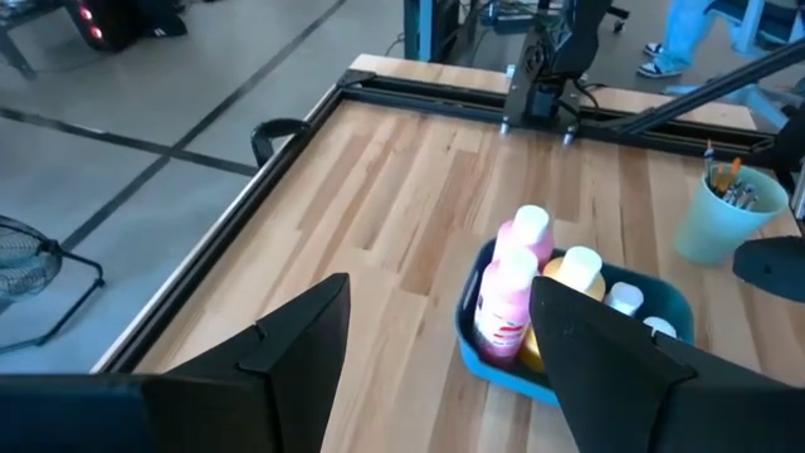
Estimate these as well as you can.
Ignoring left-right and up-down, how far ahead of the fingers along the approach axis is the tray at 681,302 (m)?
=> 0.241
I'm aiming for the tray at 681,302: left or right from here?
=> right
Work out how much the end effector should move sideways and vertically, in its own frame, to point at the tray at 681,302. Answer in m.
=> right by 0.251, down by 0.140
